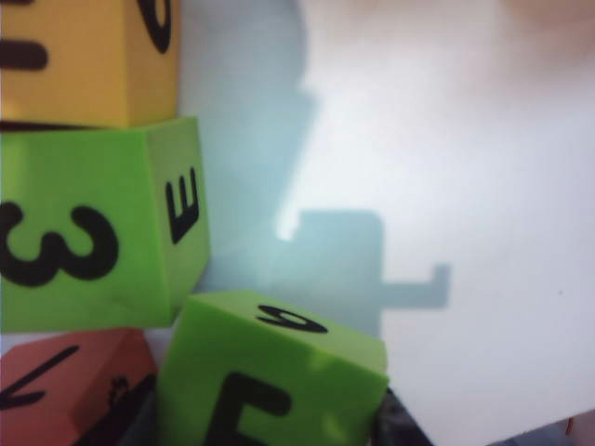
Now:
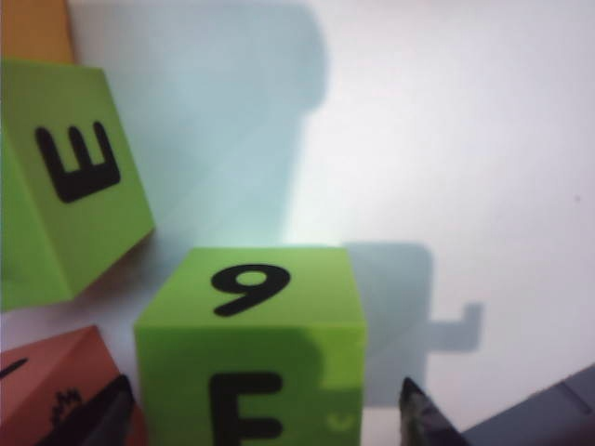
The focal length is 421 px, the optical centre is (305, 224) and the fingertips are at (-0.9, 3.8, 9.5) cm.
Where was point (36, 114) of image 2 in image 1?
[166, 170]
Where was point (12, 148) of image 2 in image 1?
[155, 201]
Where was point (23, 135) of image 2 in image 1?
[160, 190]
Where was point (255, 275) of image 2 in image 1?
[296, 318]
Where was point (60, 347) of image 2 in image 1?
[113, 339]
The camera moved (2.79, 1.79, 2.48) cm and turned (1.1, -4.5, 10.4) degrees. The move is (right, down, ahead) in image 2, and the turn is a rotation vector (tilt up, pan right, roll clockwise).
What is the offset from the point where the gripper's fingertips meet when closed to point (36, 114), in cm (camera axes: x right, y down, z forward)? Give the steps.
Match in image 1: (166, 170)
Lens distortion: small
Corrected for the turn = (166, 170) rotated by (-1.1, 4.5, -10.4) degrees = (195, 202)
Parallax in x = 195 − 36 = 159 px
Pixels from centre = 195 − 305 = -110 px
Depth = (focal length × move right − pixels from centre × move ahead) ÷ parallax = (421 × 2.79 − (-110) × 2.48) ÷ 159 = (1174.59 − (-272.8)) ÷ 159 = 1447.39 ÷ 159 = 9.1 cm
Right of the camera = (x − centre x) × depth ÷ focal length = (36 − 305) × 9.1 ÷ 421 = -5.8 cm
Down from the camera = (y − centre y) × depth ÷ focal length = (114 − 224) × 9.1 ÷ 421 = -2.4 cm
Offset = (right, down, depth) − fingertips = (-5.8, -2.4, 9.1) − (-0.9, 3.8, 9.5) = (-4.9, -6.2, -0.4) cm
Would closing now pinch that exact spot? no
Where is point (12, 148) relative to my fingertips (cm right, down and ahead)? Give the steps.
Match in image 1: (155, 201)
Lens distortion: small
Corrected for the turn = (155, 201) rotated by (-1.1, 4.5, -10.4) degrees = (190, 233)
Parallax in x = 190 − 12 = 178 px
Pixels from centre = 190 − 305 = -115 px
Depth = (focal length × move right − pixels from centre × move ahead) ÷ parallax = (421 × 2.79 − (-115) × 2.48) ÷ 178 = (1174.59 − (-285.2)) ÷ 178 = 1459.79 ÷ 178 = 8.2 cm
Right of the camera = (x − centre x) × depth ÷ focal length = (12 − 305) × 8.2 ÷ 421 = -5.7 cm
Down from the camera = (y − centre y) × depth ÷ focal length = (148 − 224) × 8.2 ÷ 421 = -1.5 cm
Offset = (right, down, depth) − fingertips = (-5.7, -1.5, 8.2) − (-0.9, 3.8, 9.5) = (-4.8, -5.3, -1.3) cm
Would closing now pinch that exact spot? no
